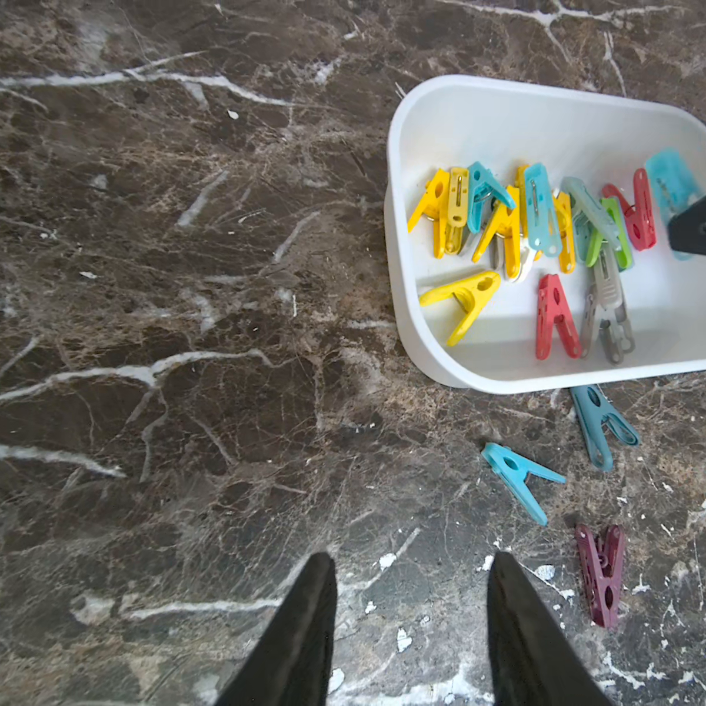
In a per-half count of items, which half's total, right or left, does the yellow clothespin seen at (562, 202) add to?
Right

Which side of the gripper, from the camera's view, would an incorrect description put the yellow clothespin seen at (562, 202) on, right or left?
Left

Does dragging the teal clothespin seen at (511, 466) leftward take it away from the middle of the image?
No

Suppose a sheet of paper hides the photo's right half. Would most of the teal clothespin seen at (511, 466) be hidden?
Yes

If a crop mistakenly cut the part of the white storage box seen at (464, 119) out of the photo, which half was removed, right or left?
Right

